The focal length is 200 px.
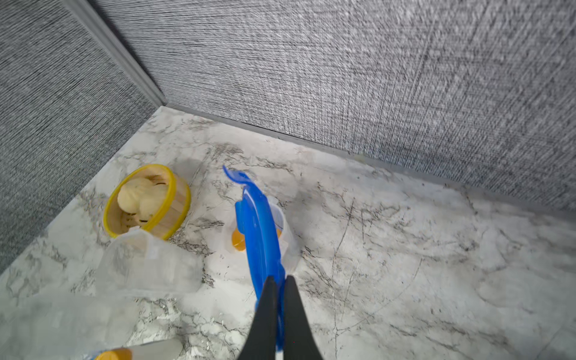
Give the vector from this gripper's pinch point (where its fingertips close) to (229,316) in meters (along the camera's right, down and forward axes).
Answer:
(-0.084, 0.166, 0.236)

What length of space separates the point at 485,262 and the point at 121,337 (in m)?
0.594

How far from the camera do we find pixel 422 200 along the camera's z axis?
0.340 metres

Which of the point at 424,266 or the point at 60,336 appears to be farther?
the point at 60,336

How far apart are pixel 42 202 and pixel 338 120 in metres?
0.866

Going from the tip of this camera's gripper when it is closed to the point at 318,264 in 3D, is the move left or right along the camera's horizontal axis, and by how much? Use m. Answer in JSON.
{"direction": "right", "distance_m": 0.062}

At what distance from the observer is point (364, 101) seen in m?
0.346

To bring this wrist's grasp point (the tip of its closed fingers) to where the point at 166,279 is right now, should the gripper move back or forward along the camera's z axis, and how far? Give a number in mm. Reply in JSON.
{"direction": "forward", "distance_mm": 196}

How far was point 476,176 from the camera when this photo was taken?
1.091ft

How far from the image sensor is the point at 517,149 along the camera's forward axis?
27.3 cm

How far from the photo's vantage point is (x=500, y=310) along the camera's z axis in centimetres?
25.4

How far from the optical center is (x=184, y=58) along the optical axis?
0.538 meters

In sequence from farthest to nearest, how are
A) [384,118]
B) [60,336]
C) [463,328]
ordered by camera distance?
[60,336] → [384,118] → [463,328]

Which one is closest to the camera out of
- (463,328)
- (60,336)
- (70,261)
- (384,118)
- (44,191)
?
(463,328)

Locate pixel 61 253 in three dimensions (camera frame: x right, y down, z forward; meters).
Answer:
(-0.539, 0.182, 0.495)

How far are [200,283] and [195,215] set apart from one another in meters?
0.136

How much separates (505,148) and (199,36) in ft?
1.907

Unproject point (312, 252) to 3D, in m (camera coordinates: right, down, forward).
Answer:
(0.055, 0.126, 0.348)

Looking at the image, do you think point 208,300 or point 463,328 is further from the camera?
point 208,300

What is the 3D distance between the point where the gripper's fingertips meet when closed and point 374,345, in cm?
26.9

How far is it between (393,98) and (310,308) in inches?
12.96

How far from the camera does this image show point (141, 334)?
352 millimetres

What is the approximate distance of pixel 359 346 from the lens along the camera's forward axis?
0.273 m

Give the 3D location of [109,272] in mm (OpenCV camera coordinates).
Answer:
(-233, 125, 273)

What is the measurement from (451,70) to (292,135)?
1.059 feet

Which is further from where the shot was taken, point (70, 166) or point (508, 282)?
point (70, 166)

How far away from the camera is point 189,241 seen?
16.56 inches
